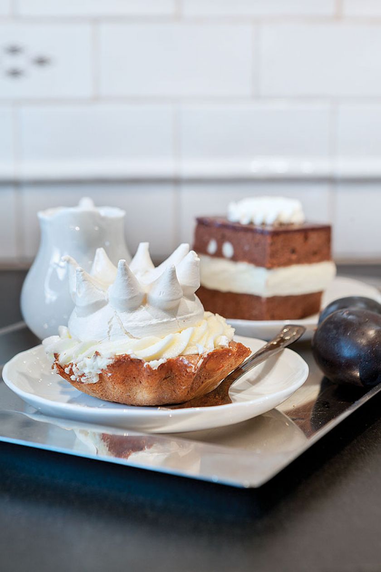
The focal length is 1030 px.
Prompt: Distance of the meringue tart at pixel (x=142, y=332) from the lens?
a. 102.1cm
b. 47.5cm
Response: b

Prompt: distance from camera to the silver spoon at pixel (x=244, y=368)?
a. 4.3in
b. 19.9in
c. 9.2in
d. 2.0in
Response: b

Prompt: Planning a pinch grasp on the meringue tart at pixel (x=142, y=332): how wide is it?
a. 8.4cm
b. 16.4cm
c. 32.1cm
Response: a

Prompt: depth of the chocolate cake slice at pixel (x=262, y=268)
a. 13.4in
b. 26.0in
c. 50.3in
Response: b

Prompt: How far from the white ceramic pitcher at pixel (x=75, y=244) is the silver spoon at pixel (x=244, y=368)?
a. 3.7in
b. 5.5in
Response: b

